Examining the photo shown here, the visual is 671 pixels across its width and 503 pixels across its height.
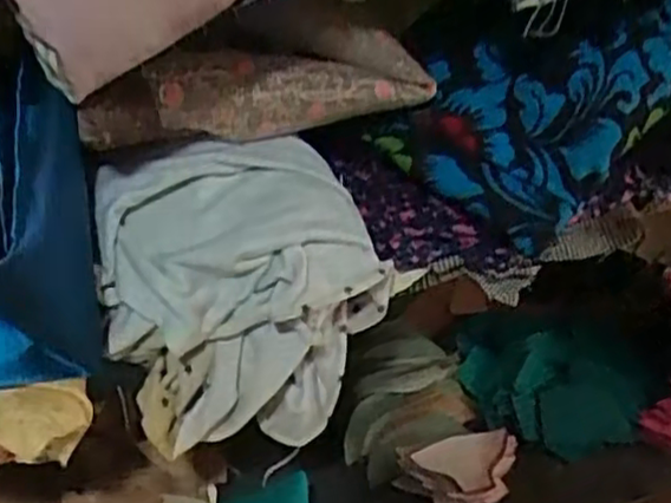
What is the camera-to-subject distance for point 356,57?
0.565 metres

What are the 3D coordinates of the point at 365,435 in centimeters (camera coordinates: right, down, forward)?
(2.8, 16.9, 74.9)

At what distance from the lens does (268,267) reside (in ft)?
1.658

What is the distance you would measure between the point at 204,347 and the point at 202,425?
0.189 feet

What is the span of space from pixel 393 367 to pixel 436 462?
3.78 inches

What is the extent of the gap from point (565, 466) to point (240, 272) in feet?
1.357

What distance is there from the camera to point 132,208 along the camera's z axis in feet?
1.720

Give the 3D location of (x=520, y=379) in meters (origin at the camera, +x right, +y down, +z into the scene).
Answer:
(0.174, 0.121, 0.779)

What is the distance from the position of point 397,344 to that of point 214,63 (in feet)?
1.281

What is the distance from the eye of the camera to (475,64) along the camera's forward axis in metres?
0.629

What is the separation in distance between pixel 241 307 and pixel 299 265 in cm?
4.7

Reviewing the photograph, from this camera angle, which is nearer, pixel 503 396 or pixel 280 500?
pixel 280 500

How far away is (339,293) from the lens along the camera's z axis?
518 millimetres

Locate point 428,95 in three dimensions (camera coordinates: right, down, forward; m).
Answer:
(0.066, -0.112, 0.587)

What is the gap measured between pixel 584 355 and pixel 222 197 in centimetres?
43.3

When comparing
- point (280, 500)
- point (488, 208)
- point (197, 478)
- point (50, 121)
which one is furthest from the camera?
point (197, 478)

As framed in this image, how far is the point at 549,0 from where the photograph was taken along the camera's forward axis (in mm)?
481

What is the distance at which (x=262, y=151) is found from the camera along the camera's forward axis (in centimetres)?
55.2

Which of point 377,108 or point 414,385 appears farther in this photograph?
point 414,385

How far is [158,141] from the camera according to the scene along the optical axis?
55.3 cm

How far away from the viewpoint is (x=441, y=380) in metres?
0.771

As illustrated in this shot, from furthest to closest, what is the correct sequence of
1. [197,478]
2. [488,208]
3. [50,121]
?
1. [197,478]
2. [488,208]
3. [50,121]

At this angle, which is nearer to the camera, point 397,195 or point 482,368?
point 397,195
